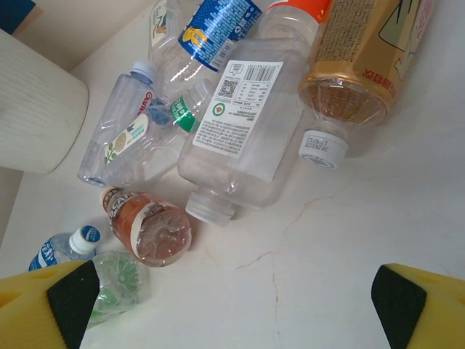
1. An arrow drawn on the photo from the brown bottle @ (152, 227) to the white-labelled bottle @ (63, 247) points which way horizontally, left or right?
left
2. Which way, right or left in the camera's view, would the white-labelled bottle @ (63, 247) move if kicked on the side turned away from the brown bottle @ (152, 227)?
right
